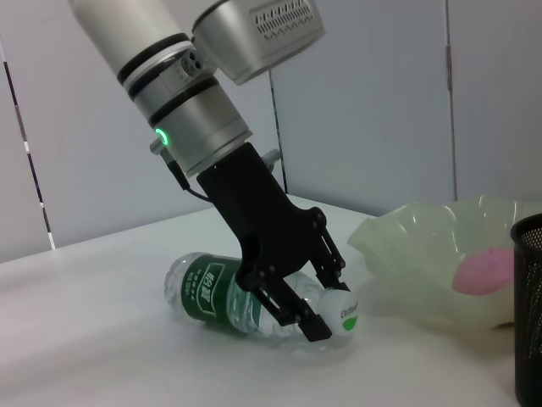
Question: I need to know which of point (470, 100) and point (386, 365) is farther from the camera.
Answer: point (470, 100)

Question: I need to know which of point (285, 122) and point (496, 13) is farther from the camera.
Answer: point (285, 122)

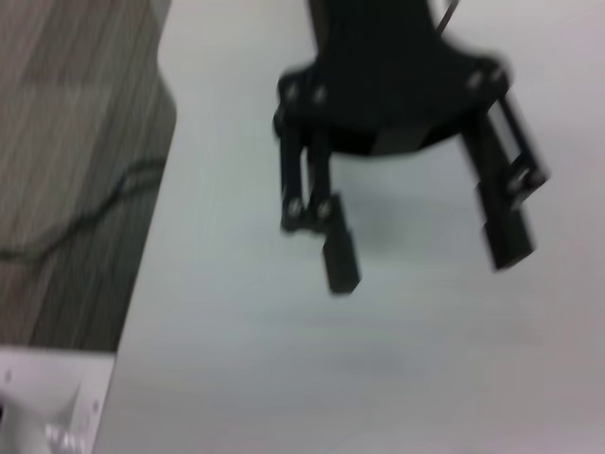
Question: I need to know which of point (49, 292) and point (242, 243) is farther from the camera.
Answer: point (49, 292)

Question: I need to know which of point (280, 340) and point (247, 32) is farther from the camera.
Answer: point (247, 32)

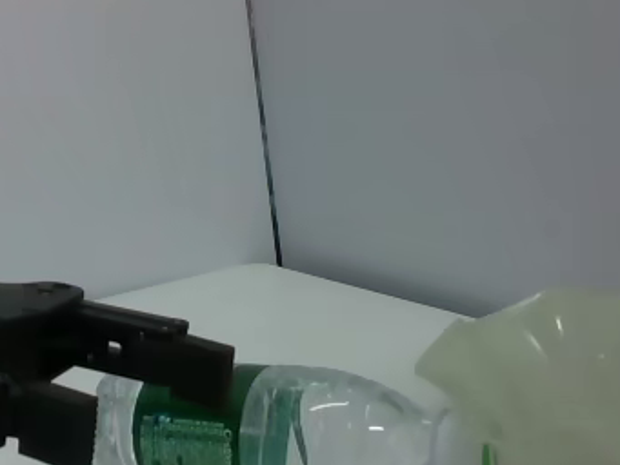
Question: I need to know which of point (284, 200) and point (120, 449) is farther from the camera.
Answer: point (284, 200)

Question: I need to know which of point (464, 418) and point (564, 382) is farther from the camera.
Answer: point (564, 382)

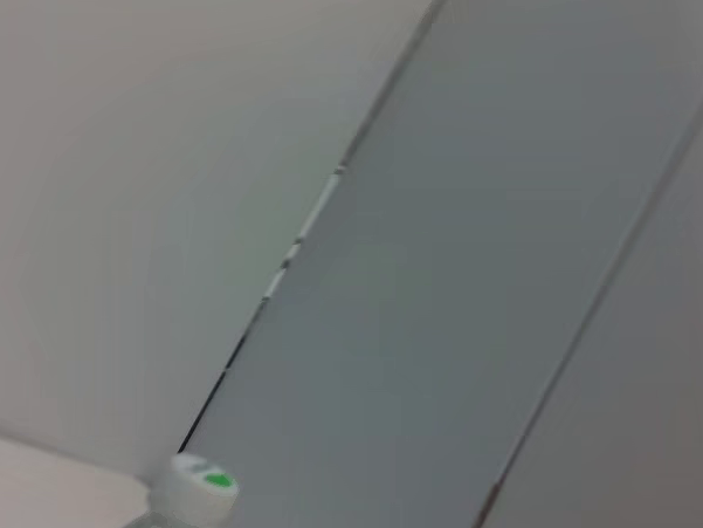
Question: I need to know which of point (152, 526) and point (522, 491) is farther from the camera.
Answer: point (522, 491)

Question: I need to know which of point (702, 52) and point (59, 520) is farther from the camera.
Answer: point (59, 520)

